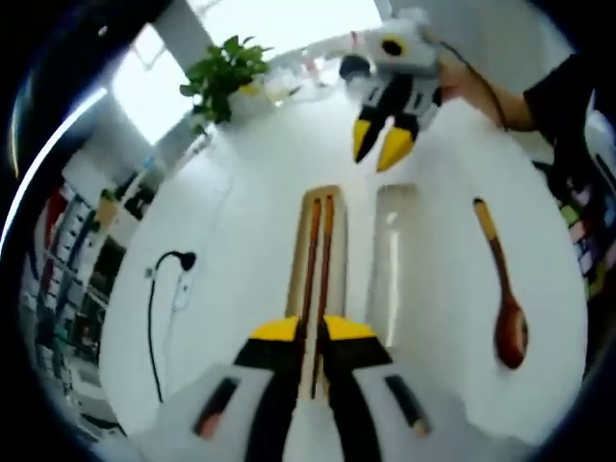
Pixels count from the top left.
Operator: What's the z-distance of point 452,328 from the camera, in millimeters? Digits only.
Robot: 128
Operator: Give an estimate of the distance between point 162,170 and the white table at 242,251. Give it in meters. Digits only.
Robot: 2.961
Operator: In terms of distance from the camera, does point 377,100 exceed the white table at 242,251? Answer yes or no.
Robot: No.
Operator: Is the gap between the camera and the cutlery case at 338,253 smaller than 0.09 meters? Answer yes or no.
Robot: No.
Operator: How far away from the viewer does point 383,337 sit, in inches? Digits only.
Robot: 5.9
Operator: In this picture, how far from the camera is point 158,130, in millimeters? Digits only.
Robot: 2401
